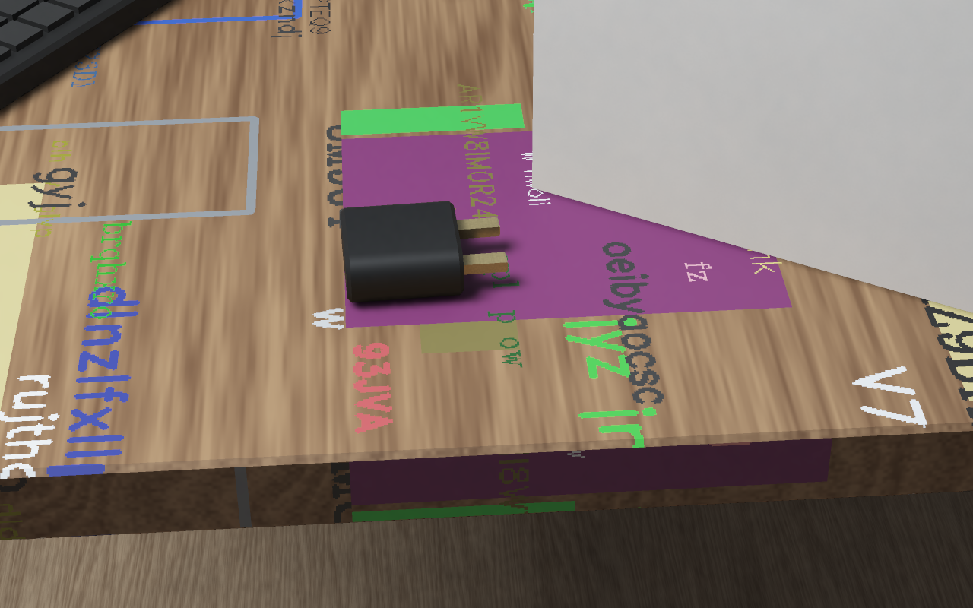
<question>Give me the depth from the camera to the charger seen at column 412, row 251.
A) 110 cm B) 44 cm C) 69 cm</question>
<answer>C</answer>
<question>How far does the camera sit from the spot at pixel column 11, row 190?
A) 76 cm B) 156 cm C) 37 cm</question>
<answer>A</answer>
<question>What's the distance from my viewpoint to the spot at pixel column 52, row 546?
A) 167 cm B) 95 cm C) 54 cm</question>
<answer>A</answer>
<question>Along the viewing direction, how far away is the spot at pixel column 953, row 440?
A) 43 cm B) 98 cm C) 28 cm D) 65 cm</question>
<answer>D</answer>
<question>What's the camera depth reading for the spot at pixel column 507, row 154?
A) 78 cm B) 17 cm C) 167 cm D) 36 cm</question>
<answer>A</answer>
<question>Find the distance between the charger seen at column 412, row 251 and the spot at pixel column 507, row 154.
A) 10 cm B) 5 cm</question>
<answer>A</answer>
